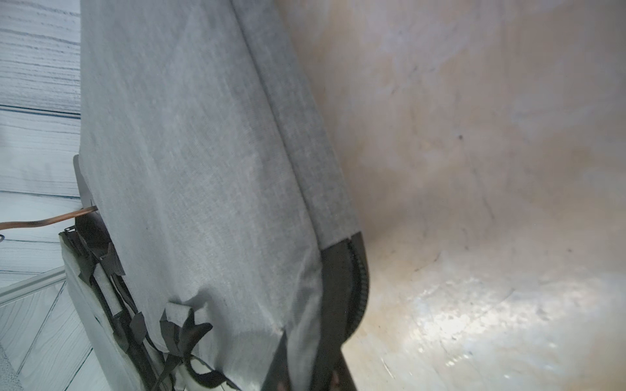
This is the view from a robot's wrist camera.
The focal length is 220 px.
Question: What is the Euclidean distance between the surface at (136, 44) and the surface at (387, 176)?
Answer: 14.3 cm

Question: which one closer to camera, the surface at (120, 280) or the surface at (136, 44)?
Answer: the surface at (136, 44)

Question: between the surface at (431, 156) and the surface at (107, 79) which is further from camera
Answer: the surface at (107, 79)

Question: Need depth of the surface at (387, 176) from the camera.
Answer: 9.5 cm

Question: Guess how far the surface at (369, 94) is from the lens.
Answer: 8.9 cm

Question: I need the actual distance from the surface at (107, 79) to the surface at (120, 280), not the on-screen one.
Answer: 39.9 cm

